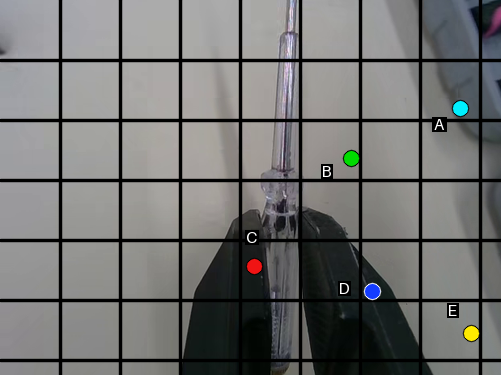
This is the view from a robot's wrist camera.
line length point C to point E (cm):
10.2
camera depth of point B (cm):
12.6
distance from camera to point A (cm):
12.4
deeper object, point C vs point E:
point E
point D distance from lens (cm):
6.4
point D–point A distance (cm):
9.9
